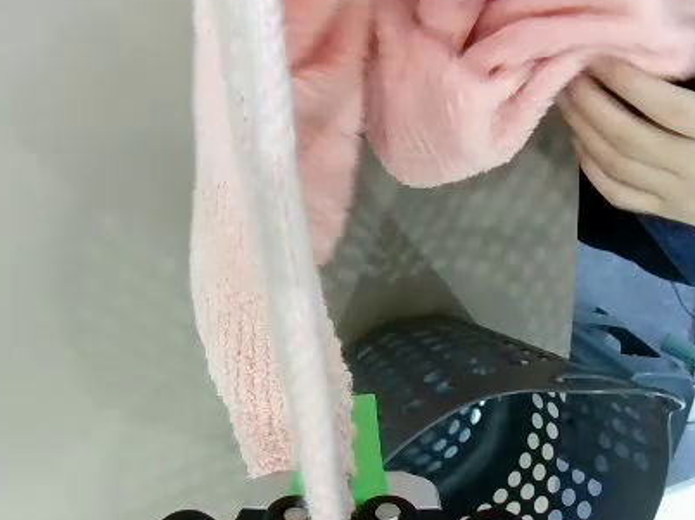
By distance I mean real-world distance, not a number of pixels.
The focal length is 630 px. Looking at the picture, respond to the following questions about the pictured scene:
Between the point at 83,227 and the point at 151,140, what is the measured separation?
8.1 cm

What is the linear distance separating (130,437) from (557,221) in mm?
409

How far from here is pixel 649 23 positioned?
0.833ft

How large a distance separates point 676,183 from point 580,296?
4.729 feet

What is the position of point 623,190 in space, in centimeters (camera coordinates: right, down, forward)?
(15.6, -3.9, 33.0)

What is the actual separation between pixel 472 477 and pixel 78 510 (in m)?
0.360

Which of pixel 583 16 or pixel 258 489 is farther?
pixel 258 489

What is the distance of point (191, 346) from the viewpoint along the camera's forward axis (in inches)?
18.67

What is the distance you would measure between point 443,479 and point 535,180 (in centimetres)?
28.6

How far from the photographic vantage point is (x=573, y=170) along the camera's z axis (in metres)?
0.529

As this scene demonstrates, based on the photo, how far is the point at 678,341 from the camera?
1731 millimetres

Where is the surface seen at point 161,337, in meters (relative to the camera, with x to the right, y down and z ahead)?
(-0.143, 0.060, 0.467)

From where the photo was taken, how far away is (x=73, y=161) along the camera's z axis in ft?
1.386

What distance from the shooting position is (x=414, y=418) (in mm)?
332

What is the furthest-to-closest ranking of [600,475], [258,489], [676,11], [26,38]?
[258,489] → [600,475] → [26,38] → [676,11]

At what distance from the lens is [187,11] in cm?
42.0

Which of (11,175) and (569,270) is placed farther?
(569,270)

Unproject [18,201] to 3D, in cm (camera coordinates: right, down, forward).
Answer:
(-24.2, -4.5, 41.7)

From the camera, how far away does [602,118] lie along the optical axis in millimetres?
310

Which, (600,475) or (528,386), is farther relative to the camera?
(600,475)

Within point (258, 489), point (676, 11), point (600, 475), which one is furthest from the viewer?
point (258, 489)

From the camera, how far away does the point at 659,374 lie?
1.274 m

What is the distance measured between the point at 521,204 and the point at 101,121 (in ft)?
1.130
